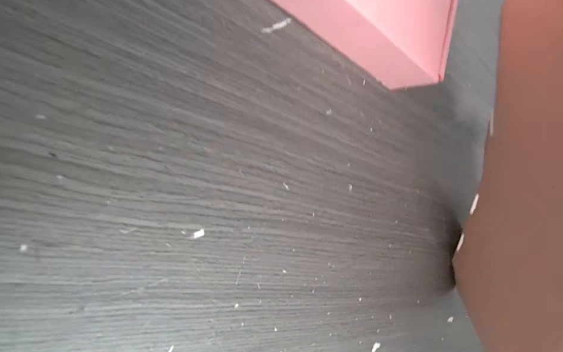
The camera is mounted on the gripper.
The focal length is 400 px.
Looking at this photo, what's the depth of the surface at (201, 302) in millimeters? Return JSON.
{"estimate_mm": 209}
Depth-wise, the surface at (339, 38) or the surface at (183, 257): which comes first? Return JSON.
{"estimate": "surface at (183, 257)"}
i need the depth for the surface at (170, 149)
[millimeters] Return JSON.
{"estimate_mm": 194}
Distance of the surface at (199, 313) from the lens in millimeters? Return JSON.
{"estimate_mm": 209}
